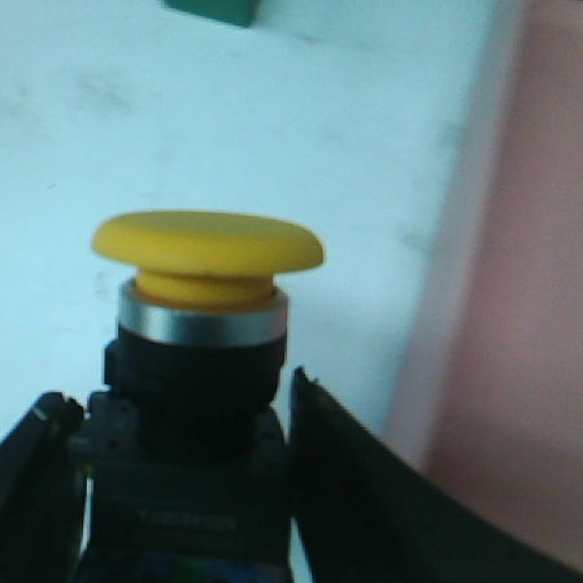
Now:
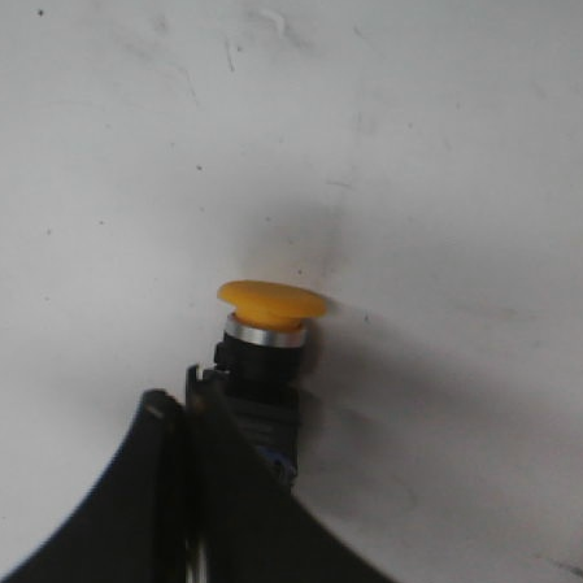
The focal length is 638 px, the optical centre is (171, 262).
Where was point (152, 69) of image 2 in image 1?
[19, 121]
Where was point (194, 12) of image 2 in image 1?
[48, 83]
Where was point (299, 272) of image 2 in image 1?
hidden
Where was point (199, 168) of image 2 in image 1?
[50, 188]
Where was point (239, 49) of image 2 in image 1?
[78, 107]
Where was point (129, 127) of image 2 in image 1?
[2, 161]
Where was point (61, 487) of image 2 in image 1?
out of view
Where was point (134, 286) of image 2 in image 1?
[1, 274]
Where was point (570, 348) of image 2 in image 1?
[302, 310]
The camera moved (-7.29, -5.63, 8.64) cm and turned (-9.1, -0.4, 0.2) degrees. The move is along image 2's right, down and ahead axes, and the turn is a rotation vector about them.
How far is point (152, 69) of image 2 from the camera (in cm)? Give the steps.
In image 1: (19, 121)
Lens distortion: small
With the camera's turn undone = (19, 121) rotated by (9.1, 0.4, -0.2) degrees = (16, 11)
Shift in x = 16 - 152 = -136 px
Pixels from centre = 16 - 171 = -155 px
Depth = (focal length * move right - pixels from centre * move ahead) / shift = (638 * (-7.29) - (-155) * 8.64) / (-136) = (-4651.02 - (-1339.2)) / (-136) = -3311.82 / (-136) = 24.4 cm
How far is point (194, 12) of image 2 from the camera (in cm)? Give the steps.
In image 1: (48, 83)
Lens distortion: small
With the camera's turn undone = (48, 83) rotated by (9.1, 0.4, -0.2) degrees = (45, -32)
Shift in x = 45 - 194 = -149 px
Pixels from centre = 45 - 171 = -126 px
Depth = (focal length * move right - pixels from centre * move ahead) / shift = (638 * (-7.29) - (-126) * 8.64) / (-149) = (-4651.02 - (-1088.64)) / (-149) = -3562.38 / (-149) = 23.9 cm
